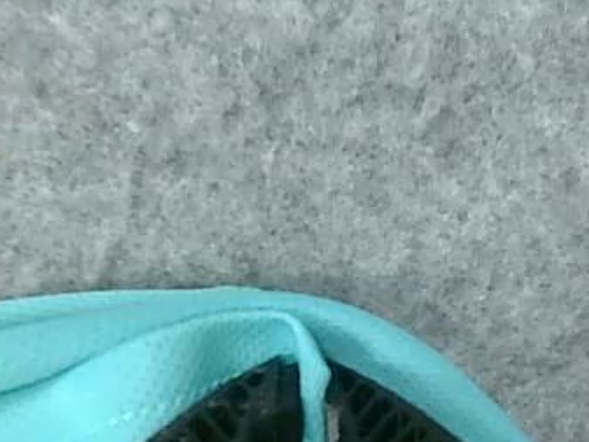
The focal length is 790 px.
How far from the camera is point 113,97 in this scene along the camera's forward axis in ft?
0.430

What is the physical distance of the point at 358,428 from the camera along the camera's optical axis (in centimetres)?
10.8

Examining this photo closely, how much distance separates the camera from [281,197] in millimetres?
131

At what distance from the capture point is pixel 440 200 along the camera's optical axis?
130 millimetres

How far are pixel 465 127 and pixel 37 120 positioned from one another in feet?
0.224

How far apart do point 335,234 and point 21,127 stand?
0.171ft

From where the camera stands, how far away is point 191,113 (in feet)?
0.429

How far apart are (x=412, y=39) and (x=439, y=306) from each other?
1.72 inches

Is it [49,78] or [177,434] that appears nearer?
[177,434]

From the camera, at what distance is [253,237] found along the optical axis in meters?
0.131

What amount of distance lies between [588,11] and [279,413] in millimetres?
81

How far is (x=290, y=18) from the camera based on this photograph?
13.0cm

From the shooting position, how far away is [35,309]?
0.415 ft

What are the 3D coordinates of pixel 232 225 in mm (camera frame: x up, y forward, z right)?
(-1, 131, -10)

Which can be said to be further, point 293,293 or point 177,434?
point 293,293

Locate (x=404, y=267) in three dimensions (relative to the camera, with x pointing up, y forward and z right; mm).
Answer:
(-8, 131, 18)

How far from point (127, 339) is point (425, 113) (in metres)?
0.059

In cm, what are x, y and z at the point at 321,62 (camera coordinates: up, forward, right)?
(2.5, 13.0, 0.4)

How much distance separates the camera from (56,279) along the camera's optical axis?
132 mm
